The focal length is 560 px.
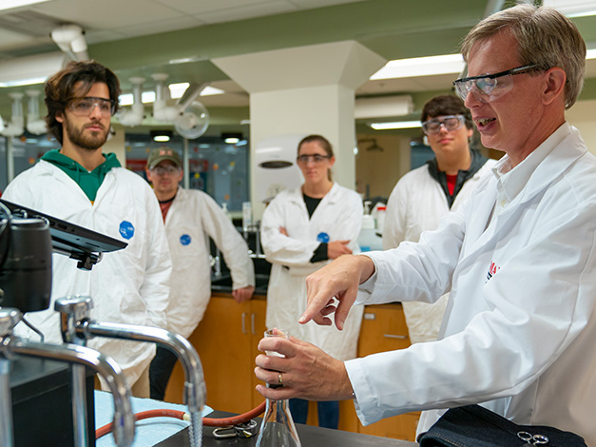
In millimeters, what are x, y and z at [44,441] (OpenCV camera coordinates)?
(-364, 313, 798)

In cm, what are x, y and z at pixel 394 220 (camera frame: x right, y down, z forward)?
(52, -2, 308)

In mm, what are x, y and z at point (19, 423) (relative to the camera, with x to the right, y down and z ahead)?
(-372, 267, 741)

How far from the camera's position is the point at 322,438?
1062 mm

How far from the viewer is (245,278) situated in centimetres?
349

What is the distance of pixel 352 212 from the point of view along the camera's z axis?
10.5 feet

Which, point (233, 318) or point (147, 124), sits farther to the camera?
point (147, 124)

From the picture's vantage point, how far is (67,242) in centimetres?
88

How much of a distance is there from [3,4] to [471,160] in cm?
337

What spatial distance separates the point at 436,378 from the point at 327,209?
7.63 feet

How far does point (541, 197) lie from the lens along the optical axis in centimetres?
108

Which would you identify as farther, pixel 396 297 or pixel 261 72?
pixel 261 72

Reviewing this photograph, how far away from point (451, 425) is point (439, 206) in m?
2.12

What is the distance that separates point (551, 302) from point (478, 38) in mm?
548

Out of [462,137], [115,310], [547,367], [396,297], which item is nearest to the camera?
[547,367]

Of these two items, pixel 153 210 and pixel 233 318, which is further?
pixel 233 318

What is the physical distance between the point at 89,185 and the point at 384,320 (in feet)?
5.85

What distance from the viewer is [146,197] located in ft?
6.99

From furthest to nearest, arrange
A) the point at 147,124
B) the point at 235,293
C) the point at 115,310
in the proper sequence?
the point at 147,124
the point at 235,293
the point at 115,310

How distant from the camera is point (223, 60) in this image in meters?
4.44

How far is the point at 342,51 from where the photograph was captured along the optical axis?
4064 mm

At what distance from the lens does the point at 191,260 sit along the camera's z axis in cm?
344

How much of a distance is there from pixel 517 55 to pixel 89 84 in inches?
59.9
